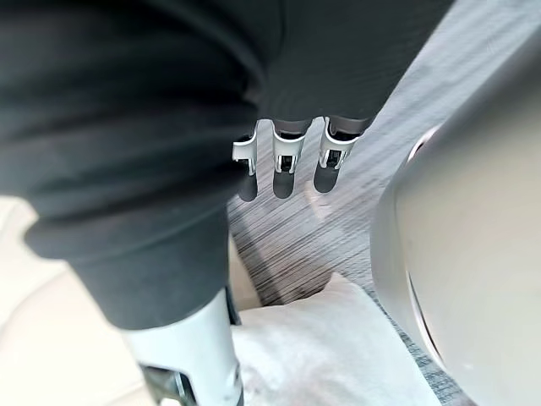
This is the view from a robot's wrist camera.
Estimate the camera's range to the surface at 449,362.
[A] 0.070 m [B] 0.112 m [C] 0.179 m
[B] 0.112 m
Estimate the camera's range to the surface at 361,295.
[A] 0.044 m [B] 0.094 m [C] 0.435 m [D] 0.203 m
[C] 0.435 m
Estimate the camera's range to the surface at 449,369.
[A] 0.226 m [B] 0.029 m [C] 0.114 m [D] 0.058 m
[C] 0.114 m
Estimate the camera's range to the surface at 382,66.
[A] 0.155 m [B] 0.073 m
[B] 0.073 m
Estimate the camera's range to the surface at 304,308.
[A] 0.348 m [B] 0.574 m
[A] 0.348 m
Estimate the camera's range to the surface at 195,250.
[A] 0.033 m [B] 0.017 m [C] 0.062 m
[C] 0.062 m
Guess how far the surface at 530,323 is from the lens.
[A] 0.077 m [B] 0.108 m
[A] 0.077 m
